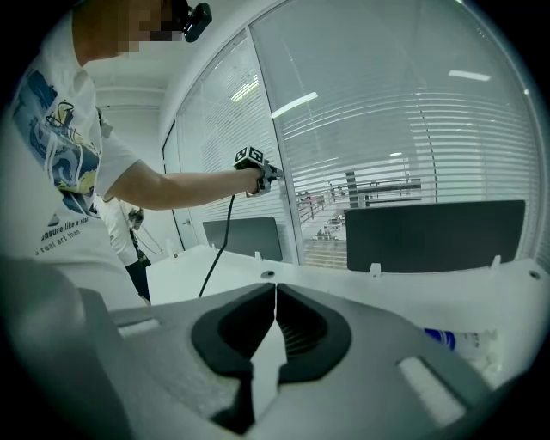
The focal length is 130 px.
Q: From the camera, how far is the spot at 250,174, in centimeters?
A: Approximately 37.8 centimeters.
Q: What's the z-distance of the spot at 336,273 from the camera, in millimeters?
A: 479 millimeters from the camera.
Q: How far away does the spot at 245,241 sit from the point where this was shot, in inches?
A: About 30.4 inches.
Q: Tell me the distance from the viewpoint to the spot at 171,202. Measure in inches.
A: Approximately 10.5 inches.
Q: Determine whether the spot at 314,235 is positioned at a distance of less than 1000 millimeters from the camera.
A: yes
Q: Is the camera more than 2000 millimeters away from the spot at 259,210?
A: no
